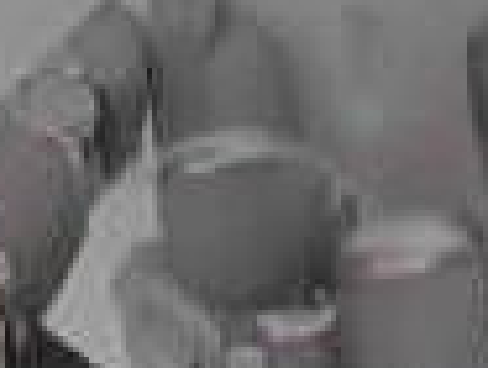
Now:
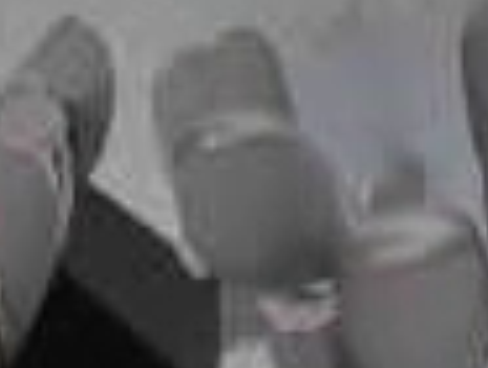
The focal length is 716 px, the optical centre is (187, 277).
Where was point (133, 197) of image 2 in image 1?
[97, 352]
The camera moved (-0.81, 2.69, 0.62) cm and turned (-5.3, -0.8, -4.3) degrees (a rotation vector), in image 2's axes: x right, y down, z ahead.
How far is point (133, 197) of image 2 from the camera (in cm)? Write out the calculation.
Same point in image 1: (97, 352)
Lens distortion: too large to triangulate
Estimated depth ≈ 31.2 cm
